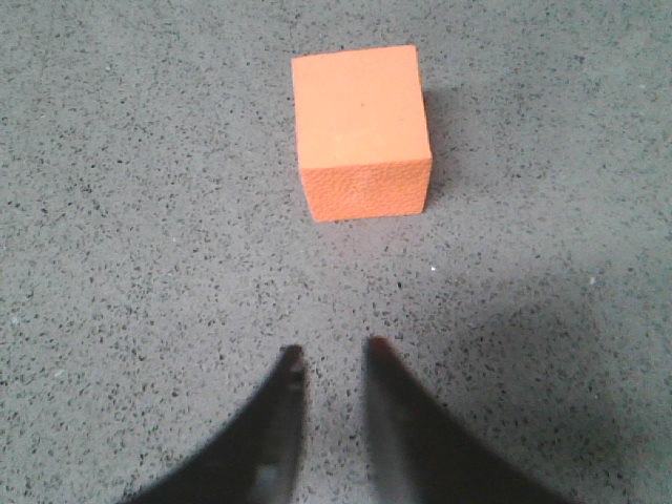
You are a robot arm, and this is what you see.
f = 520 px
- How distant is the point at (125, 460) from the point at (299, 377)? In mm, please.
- 186 millimetres.
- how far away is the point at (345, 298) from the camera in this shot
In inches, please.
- 10 inches.
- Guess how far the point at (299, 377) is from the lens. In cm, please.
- 10 centimetres.
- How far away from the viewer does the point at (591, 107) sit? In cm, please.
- 30 centimetres.
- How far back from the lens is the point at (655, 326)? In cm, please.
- 25 centimetres.
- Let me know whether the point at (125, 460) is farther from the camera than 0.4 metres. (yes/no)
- No.
